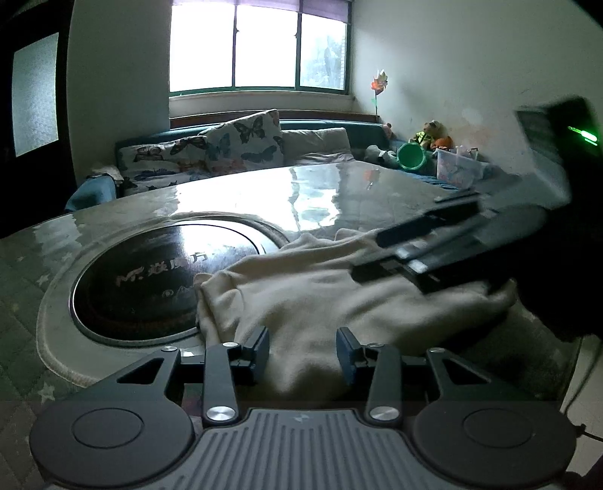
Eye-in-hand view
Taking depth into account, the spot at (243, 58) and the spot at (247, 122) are 1.2 m apart.
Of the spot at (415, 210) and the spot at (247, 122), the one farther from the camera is the spot at (247, 122).
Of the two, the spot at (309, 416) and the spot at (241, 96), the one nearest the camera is the spot at (309, 416).
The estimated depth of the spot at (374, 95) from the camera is 2.6 m.
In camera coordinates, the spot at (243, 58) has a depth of 2.2 m.
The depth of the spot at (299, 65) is 2.5 m.
